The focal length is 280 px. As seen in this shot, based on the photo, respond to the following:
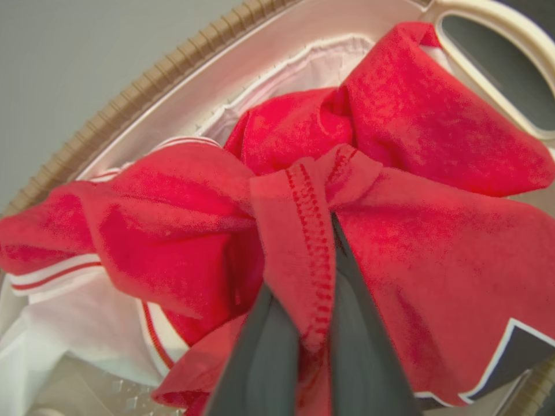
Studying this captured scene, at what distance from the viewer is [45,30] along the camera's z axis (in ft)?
0.739

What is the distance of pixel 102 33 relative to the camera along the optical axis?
23.0cm

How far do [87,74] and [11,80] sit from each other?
2.15 inches

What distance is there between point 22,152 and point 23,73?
0.063 m

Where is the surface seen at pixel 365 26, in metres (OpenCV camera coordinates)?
(0.058, -0.121, 0.179)

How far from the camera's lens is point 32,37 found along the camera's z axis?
0.224 meters

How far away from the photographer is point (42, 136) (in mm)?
218

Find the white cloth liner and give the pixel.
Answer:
(68, 323)

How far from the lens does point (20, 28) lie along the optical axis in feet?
0.732

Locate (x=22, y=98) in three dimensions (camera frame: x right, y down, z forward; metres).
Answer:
(-0.190, -0.082, 0.219)

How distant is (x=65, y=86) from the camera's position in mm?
224

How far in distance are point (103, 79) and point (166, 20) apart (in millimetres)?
70

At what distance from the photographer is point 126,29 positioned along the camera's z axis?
23.3 cm

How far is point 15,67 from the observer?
0.221 metres
